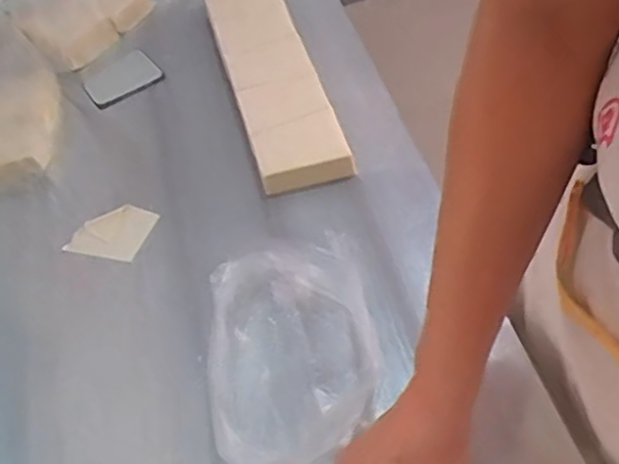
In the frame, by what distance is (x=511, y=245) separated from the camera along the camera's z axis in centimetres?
41.2

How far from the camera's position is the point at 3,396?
2.276 feet

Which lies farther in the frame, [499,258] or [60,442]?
[60,442]

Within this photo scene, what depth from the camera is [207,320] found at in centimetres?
68.0

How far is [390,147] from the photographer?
80.0 centimetres

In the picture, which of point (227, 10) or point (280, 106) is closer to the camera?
point (280, 106)

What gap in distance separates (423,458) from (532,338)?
250 mm

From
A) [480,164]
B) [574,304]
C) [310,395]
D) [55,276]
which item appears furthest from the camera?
[55,276]

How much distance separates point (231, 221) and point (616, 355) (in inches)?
19.40

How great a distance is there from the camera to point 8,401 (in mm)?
691

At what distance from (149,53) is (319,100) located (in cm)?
29.4

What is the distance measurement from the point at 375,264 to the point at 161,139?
1.408ft

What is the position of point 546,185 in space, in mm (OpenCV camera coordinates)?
(153, -30, 409)

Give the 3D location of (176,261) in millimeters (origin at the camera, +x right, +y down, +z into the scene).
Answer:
(-145, 33, 764)

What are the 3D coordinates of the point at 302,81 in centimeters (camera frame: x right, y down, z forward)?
(-0.7, -19.9, 87.2)

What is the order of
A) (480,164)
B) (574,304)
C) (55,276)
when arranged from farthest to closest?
1. (55,276)
2. (574,304)
3. (480,164)

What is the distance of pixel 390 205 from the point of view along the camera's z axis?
2.473ft

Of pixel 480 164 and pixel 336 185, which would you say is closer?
pixel 480 164

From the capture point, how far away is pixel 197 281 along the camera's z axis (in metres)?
0.739

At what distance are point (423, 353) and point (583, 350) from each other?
0.646 feet

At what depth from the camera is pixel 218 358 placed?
64.9 cm

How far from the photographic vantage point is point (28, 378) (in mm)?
706

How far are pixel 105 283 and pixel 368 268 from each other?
0.964ft
